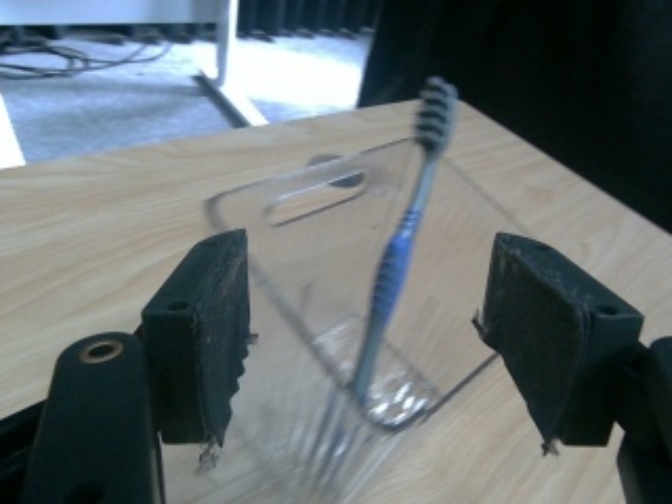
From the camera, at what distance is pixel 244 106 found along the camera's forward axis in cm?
160.9

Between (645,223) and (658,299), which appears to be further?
(645,223)

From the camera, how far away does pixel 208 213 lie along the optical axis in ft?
0.469

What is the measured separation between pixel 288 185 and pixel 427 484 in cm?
15.3

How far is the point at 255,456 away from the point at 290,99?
5.672ft

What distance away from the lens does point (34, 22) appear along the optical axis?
1.253 meters

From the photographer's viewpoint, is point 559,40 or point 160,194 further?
point 559,40

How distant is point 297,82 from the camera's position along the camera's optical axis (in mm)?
1912

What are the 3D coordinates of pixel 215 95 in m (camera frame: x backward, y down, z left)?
(-1.684, -0.582, 0.450)

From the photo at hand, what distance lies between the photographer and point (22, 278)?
0.809ft

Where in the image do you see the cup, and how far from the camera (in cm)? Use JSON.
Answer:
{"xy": [303, 223], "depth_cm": 18.5}

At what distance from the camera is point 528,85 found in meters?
1.298

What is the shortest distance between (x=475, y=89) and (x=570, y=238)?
1180mm

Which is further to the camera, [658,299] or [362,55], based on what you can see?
[362,55]

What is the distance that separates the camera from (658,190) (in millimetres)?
1118

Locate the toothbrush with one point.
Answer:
(397, 261)

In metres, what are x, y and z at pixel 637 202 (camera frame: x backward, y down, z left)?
(-1.160, -0.125, -0.761)

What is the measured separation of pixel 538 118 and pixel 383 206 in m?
1.262

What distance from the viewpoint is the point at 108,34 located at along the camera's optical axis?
1.837 metres
